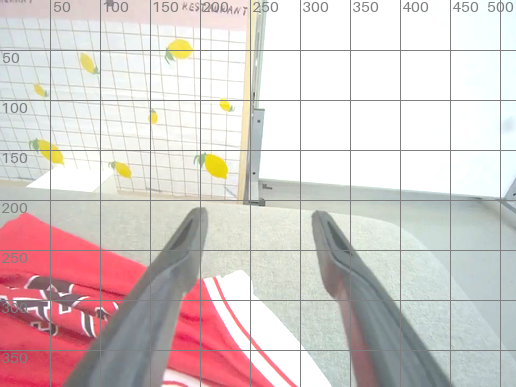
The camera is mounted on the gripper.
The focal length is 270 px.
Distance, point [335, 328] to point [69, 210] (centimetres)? 38.4
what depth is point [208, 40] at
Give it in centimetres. 71.9
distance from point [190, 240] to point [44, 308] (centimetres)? 21.5
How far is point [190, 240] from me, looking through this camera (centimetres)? 8.9
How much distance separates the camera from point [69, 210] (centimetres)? 37.4
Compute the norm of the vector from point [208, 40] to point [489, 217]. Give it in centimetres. 133.2
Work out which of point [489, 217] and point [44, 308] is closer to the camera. point [44, 308]
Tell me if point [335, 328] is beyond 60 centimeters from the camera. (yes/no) No.
